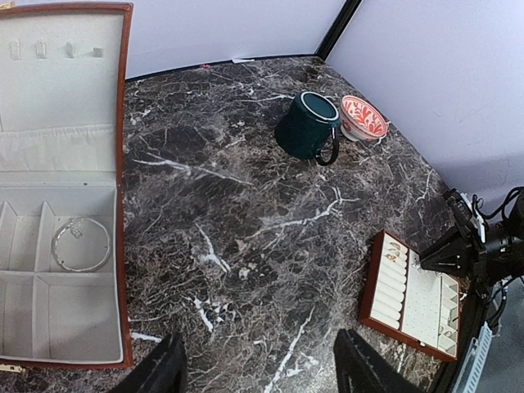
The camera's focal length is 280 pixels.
To extend this photo's scene beyond the gripper, continuing away from the dark green mug, should I add canvas on the right or left edge?
(A) right (B) left
=> (B) left
Suppose someone nudged the dark green mug farther from the gripper. In the camera's view, would it shift right or left?
(A) left (B) right
=> (B) right
